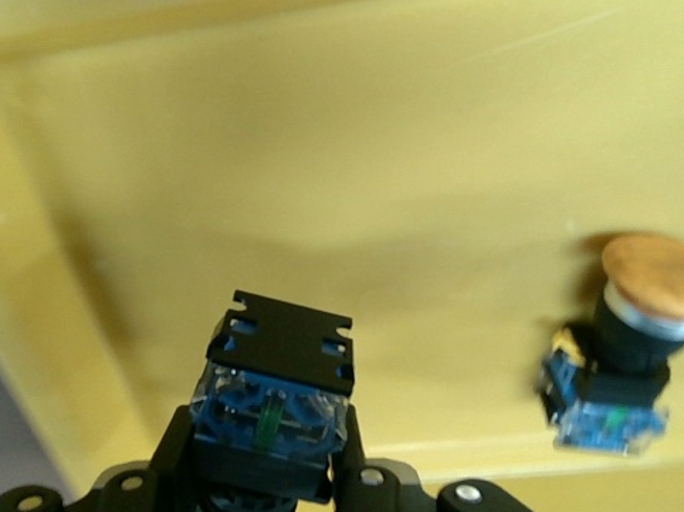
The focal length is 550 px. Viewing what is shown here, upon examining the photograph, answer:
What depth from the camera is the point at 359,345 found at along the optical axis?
223 millimetres

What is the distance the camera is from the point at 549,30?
0.159 m

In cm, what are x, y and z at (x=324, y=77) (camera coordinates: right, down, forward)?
(-0.6, -5.4, 16.4)

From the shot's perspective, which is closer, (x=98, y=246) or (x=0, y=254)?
(x=0, y=254)

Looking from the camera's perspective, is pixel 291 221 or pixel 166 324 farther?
pixel 166 324

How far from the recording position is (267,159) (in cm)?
17.8

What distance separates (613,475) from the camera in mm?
264

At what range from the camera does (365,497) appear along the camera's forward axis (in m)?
0.112

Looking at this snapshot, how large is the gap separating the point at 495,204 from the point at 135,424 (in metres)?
0.180

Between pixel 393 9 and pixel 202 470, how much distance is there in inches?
5.28

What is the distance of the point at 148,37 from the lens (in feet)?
0.508

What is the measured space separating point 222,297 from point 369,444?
10.3cm

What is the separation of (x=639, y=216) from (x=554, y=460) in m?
0.127

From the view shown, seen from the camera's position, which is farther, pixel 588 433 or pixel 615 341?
pixel 588 433

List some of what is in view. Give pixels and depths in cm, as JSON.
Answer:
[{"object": "yellow-capped button", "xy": [266, 423], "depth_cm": 13.0}]

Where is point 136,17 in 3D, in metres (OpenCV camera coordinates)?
(-0.055, -0.064, 0.140)

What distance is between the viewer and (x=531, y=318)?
8.56 inches

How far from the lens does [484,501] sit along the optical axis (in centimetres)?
10.9
